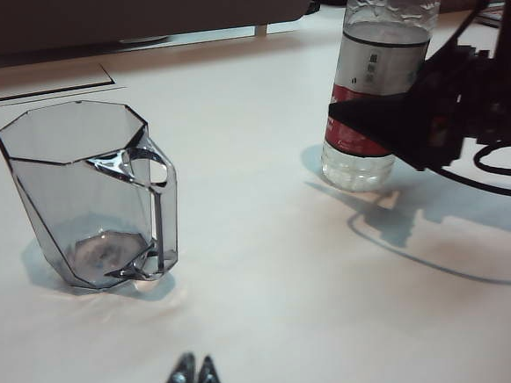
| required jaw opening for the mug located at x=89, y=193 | 93 mm |
